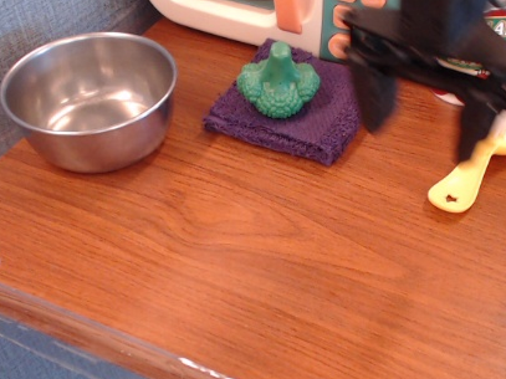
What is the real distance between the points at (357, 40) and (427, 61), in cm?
3.8
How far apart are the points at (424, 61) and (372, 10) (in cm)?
3.7
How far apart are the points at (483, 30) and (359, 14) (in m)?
0.062
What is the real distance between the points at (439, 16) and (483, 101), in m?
0.045
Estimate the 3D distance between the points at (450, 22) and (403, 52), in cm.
4.5
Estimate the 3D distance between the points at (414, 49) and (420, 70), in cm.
2.1
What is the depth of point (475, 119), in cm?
36.6
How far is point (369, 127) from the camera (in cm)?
41.7
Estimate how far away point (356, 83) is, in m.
0.397
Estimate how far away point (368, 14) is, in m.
0.382
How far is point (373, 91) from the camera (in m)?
0.398
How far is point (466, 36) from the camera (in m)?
0.362
